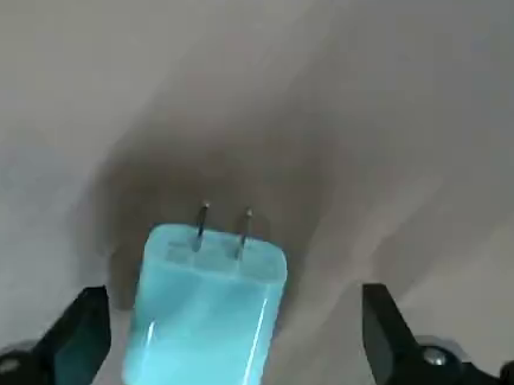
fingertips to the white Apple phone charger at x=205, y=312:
3 cm
